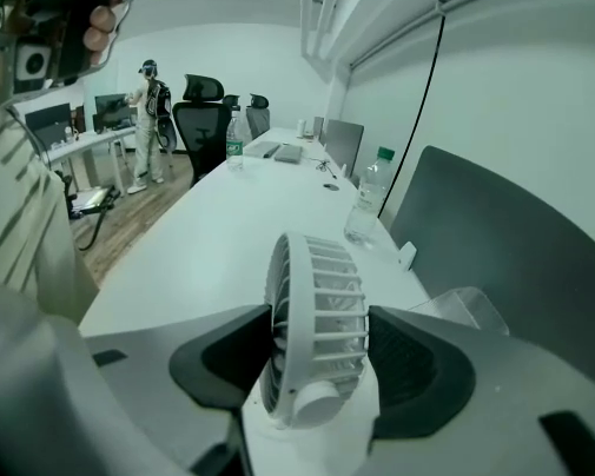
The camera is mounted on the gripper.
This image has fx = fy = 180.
Q1. The surface at x=332, y=370 — depth in m? No need to be exact.
A1. 0.07m

Q2. Need to know the nearer one: the worktop @ x=209, y=243 or the surface at x=255, y=223.
A2. the worktop @ x=209, y=243

